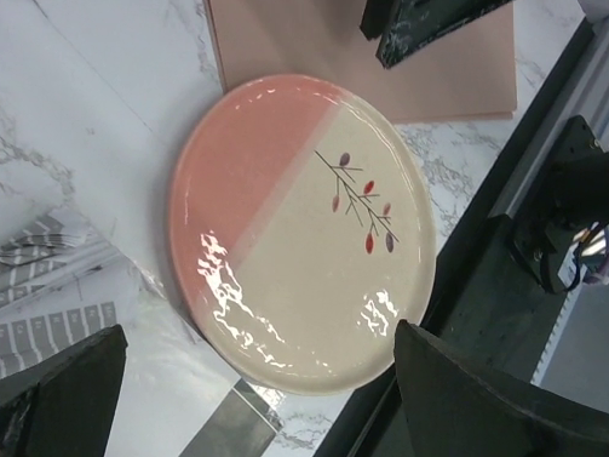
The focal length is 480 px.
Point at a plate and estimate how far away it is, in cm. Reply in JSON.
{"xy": [302, 232], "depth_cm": 31.3}
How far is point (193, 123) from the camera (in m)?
0.29
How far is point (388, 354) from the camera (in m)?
0.34
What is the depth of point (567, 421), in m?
0.07
